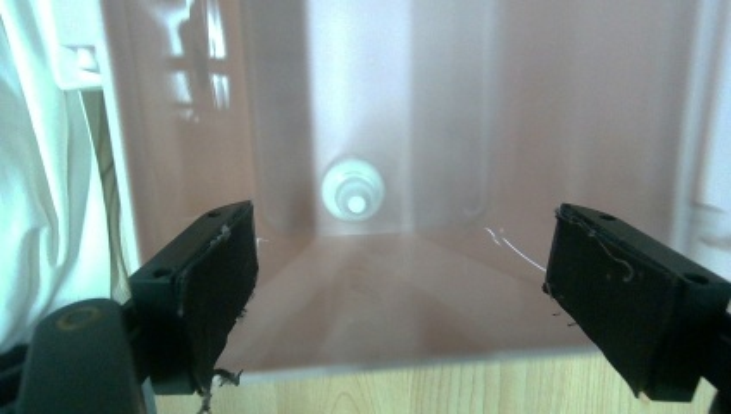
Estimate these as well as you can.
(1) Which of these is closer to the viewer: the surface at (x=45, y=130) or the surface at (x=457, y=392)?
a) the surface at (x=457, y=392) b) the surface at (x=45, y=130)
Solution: b
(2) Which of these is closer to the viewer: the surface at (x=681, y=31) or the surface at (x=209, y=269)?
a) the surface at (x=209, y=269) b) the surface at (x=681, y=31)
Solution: a
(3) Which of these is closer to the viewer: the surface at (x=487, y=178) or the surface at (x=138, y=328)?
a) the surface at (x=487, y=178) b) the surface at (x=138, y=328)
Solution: b
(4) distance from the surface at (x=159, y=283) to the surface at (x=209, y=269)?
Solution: 1.2 cm.
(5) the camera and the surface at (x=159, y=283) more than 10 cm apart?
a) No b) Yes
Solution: a
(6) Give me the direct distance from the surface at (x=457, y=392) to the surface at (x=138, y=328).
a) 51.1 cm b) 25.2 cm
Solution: b
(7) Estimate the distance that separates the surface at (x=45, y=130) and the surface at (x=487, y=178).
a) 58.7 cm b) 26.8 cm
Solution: b
